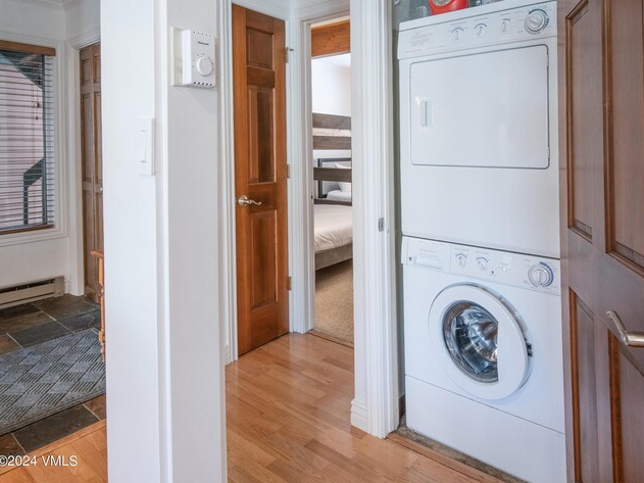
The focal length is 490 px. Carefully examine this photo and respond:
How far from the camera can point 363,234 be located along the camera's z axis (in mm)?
2070

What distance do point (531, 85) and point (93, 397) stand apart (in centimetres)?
240

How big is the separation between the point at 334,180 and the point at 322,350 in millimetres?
2359

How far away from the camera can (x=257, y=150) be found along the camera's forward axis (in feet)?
9.81

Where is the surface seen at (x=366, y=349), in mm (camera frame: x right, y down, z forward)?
(193, 464, 2113)

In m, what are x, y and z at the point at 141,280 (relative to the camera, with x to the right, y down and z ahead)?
(-0.45, 0.10, 1.22)

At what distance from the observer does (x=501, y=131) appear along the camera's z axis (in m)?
1.72

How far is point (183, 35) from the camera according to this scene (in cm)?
114

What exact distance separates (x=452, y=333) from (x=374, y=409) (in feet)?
1.60

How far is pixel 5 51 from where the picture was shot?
3776mm

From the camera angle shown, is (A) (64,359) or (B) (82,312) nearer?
(A) (64,359)

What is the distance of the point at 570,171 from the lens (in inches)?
46.5

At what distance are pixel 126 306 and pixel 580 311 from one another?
111cm

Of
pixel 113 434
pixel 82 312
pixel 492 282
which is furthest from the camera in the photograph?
pixel 82 312

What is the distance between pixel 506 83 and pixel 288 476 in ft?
5.33

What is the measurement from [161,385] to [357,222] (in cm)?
114

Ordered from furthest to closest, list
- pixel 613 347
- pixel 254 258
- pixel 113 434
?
pixel 254 258
pixel 113 434
pixel 613 347

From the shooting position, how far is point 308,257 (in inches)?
129

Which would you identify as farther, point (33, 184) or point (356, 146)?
point (33, 184)

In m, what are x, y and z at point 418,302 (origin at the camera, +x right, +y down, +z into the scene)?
(0.40, 0.25, 2.03)

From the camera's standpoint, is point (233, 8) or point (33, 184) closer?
point (233, 8)

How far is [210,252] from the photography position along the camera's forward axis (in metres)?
1.24

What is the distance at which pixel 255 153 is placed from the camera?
117 inches
